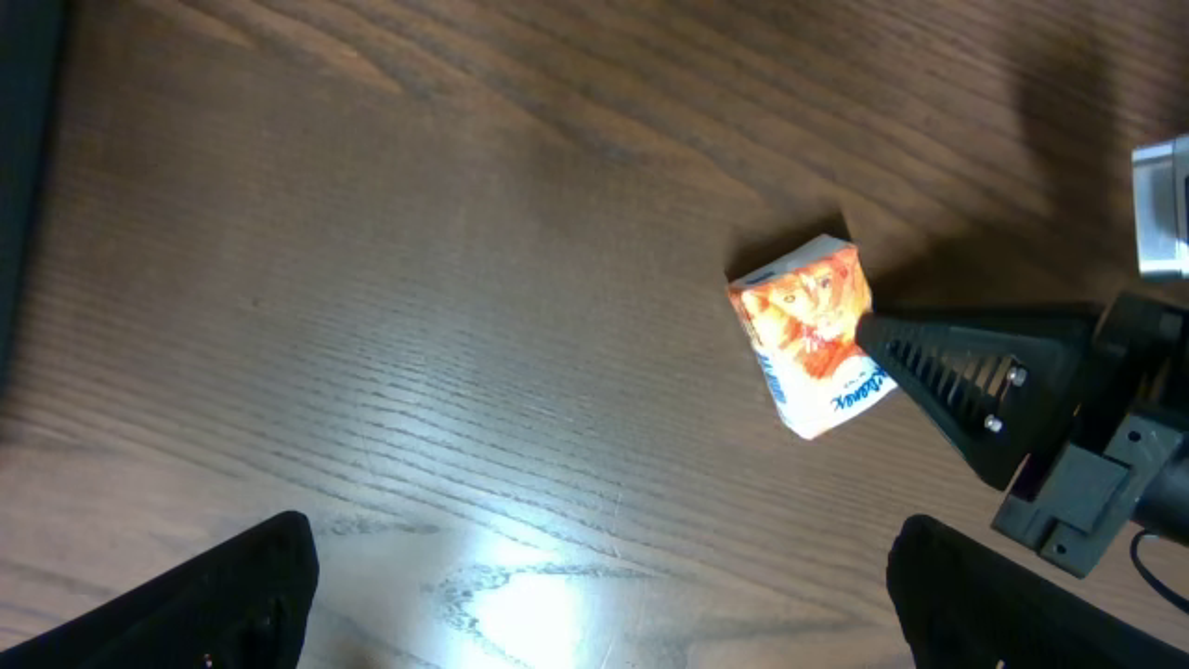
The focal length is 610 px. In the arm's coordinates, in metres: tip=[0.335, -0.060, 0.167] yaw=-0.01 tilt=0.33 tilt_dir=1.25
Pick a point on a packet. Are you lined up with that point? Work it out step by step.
Packet: pixel (803, 298)
Spot straight below the gripper: (555, 355)
Error right in the picture ~ 0.100 m
Error up in the picture ~ 0.029 m
Picture right, in the arm's axes = (cos(yaw), sin(yaw)) = (cos(-0.01), sin(-0.01)) = (1.000, -0.010)
Picture up, in the arm's axes = (-sin(yaw), cos(yaw)) = (0.010, 1.000)
Move = error right * picture right + error up * picture up = 0.100 * (1.000, -0.010) + 0.029 * (0.010, 1.000) = (0.100, 0.028) m
New position = tip + move = (0.335, -0.060) + (0.100, 0.028) = (0.435, -0.032) m
Distance to move = sqrt(0.100**2 + 0.028**2) = 0.104 m
Lined up (within 0.02 m)? 0.104 >= 0.02, so no
